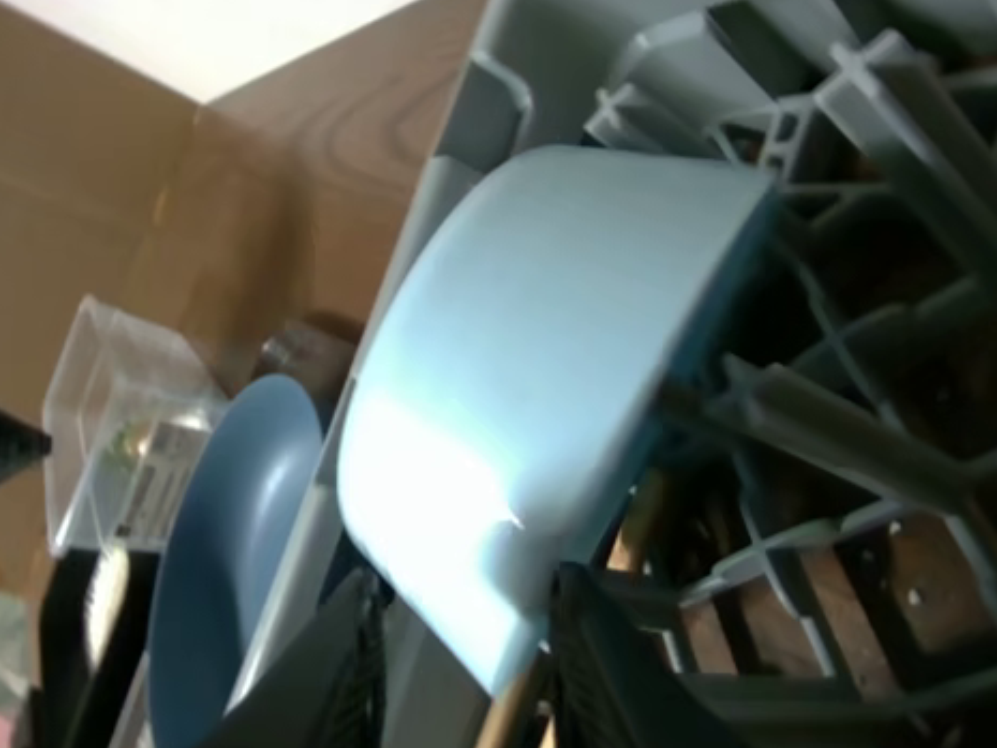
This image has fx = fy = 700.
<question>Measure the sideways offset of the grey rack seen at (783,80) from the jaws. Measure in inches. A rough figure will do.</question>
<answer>About 4 inches right.</answer>
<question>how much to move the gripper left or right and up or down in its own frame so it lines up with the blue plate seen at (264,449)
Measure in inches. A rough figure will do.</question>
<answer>Move the gripper 4 inches left and 6 inches down.</answer>
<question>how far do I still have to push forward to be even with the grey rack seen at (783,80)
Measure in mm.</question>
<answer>Approx. 146 millimeters.</answer>
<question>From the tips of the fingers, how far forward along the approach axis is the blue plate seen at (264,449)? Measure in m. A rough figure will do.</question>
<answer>0.28 meters in the pointing direction.</answer>
